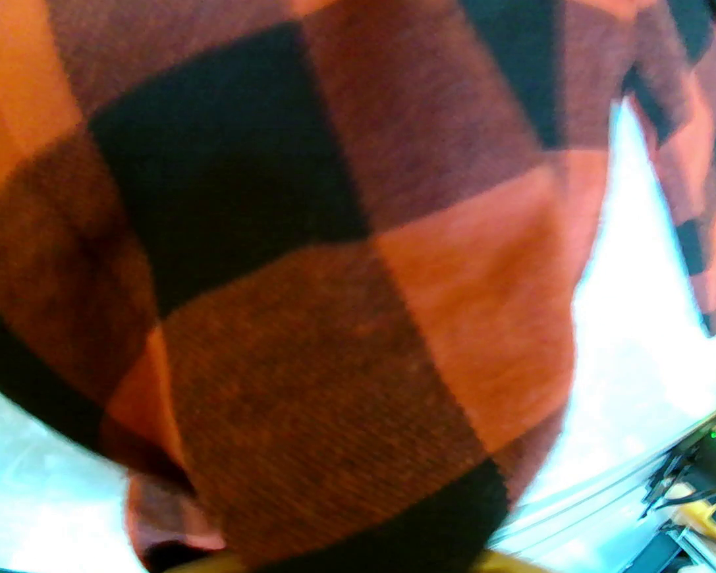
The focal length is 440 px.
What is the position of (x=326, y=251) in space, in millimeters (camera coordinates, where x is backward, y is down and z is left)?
(-64, -5, 5)

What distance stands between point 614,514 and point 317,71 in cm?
42.0

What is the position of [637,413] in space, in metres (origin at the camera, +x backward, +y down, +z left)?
(-0.210, 0.072, -0.164)

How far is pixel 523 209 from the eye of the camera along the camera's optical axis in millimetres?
75

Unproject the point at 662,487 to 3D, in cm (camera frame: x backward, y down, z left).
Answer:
(-31.7, 19.4, -30.4)

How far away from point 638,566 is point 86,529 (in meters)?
0.888

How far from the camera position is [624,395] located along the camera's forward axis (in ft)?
0.607

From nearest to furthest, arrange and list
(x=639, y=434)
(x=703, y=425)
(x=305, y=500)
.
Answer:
(x=305, y=500) → (x=639, y=434) → (x=703, y=425)

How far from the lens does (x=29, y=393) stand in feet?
0.207

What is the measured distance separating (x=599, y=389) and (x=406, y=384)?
0.489 feet

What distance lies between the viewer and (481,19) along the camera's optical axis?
0.073m

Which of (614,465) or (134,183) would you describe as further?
(614,465)

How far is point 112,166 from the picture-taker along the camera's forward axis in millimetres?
60

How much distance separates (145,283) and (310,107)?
0.040 m

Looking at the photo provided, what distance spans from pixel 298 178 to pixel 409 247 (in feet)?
0.065

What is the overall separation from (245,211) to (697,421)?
0.459m

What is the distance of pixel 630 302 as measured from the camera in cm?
14.8

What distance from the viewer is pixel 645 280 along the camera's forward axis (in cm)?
14.7

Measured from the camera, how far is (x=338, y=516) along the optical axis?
5.1cm

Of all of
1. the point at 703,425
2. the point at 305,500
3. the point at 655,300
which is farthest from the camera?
the point at 703,425

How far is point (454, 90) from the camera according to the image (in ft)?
0.230

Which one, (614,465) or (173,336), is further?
(614,465)

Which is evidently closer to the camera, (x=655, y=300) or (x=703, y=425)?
(x=655, y=300)
